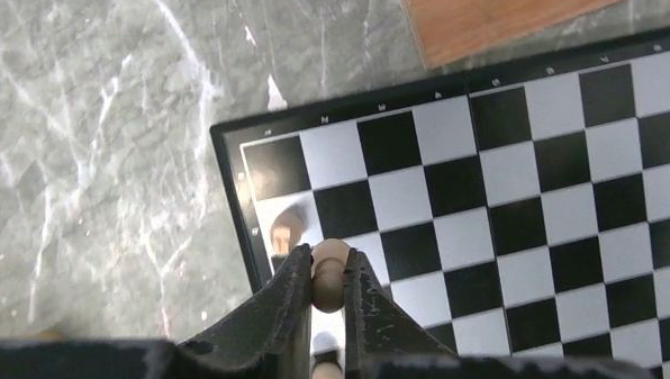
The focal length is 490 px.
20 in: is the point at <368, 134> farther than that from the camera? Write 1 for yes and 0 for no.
0
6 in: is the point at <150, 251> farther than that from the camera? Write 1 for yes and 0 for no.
1
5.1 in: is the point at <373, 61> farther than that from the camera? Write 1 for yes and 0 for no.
1
